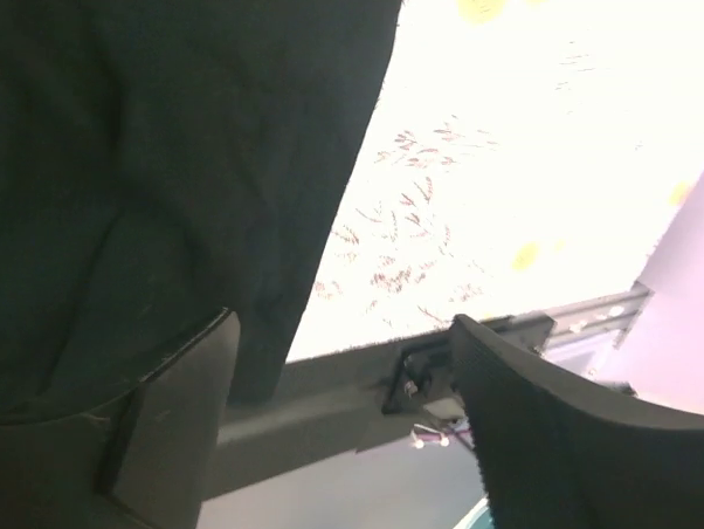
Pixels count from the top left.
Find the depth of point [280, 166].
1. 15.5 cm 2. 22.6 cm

2

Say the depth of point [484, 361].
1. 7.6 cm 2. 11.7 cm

2

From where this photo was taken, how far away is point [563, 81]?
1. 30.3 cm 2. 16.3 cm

1

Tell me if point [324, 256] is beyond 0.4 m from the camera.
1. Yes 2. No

2

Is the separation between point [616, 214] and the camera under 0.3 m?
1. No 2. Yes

1

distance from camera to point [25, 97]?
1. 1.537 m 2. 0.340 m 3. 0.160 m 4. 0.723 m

3

